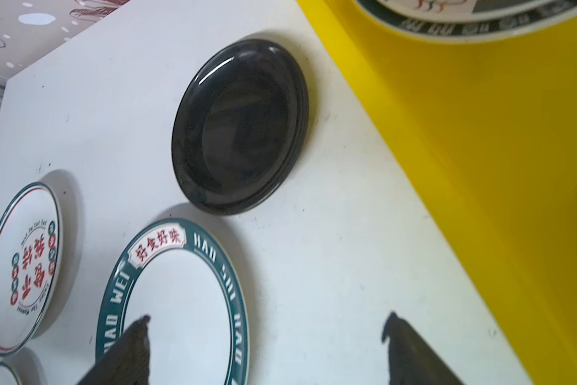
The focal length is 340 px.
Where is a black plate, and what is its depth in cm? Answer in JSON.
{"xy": [239, 131], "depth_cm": 30.6}
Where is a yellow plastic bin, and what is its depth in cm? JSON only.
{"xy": [567, 139], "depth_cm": 17.1}
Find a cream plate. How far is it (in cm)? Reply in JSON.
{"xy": [23, 259], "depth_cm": 46.6}
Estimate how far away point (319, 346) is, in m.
0.223
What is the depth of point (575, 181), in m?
0.164
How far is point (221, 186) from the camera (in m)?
0.294
